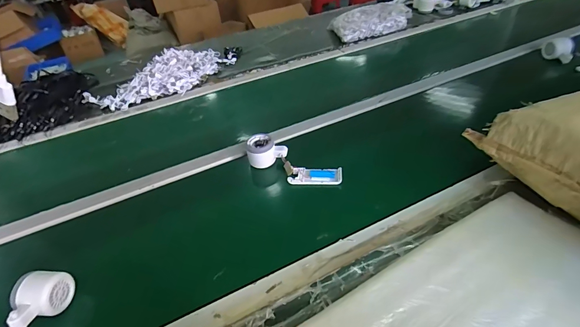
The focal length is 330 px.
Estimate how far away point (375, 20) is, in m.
1.185
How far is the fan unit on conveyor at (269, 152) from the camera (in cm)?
65.6
